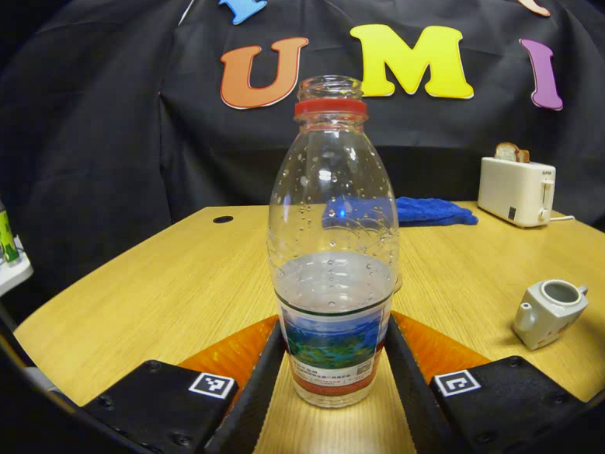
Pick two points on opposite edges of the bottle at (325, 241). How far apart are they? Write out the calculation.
True size: about 5.3 cm
Edges: (267, 241), (398, 241)
Size in pixels = 398 - 267 = 131 px
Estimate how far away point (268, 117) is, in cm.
61.7
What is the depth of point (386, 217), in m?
0.095
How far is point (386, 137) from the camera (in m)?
0.590
